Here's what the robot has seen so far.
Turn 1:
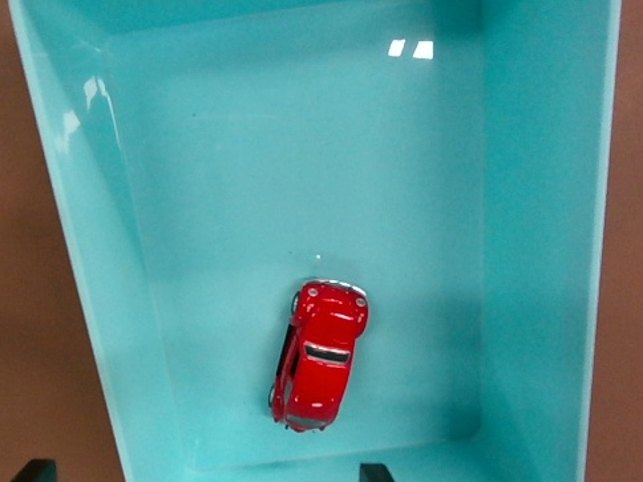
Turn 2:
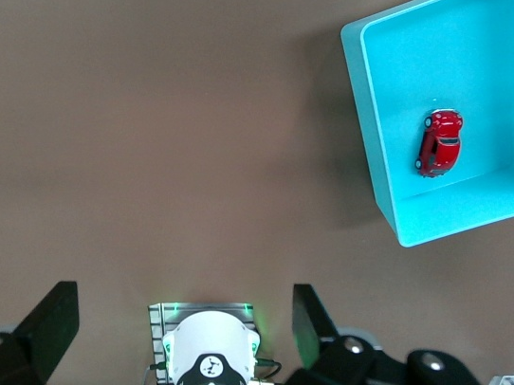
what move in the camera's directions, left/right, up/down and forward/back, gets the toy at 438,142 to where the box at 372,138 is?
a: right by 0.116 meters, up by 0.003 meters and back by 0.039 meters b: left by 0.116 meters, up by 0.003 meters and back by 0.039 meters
b
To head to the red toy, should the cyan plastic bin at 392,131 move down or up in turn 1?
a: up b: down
b
